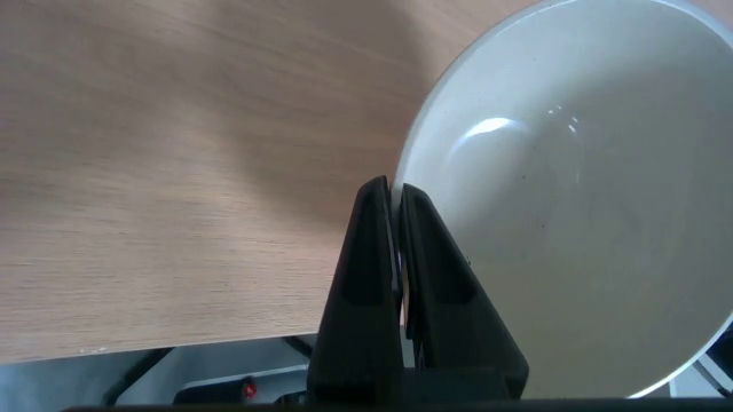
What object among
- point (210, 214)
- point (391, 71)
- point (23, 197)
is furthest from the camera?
point (391, 71)

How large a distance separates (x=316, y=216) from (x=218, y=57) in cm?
8.2

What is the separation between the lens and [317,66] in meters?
0.18

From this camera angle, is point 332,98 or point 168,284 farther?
point 332,98

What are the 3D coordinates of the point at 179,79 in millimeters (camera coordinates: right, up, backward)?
(-74, 53, -148)

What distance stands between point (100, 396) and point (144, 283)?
31.86 inches

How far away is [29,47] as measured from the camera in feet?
0.40

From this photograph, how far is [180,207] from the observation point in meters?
0.15

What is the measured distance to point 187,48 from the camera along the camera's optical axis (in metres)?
0.15

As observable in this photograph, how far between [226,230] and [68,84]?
0.243ft

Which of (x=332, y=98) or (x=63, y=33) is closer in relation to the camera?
(x=63, y=33)

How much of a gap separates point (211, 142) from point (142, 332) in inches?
3.06

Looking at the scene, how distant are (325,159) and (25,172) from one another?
4.42 inches

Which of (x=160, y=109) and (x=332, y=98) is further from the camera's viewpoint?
(x=332, y=98)

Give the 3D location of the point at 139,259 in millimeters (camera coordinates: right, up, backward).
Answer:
(-83, -18, -137)

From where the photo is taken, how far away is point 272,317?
0.17m

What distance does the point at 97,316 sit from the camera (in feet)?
0.42

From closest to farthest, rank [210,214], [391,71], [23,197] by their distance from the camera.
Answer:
[23,197] → [210,214] → [391,71]

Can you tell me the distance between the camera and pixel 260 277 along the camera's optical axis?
0.16 metres

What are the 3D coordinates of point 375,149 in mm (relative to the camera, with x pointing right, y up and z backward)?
(6, 33, -202)

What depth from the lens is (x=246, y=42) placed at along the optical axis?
6.49 inches

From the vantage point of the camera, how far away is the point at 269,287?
0.17 meters

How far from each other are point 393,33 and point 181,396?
2.549 ft
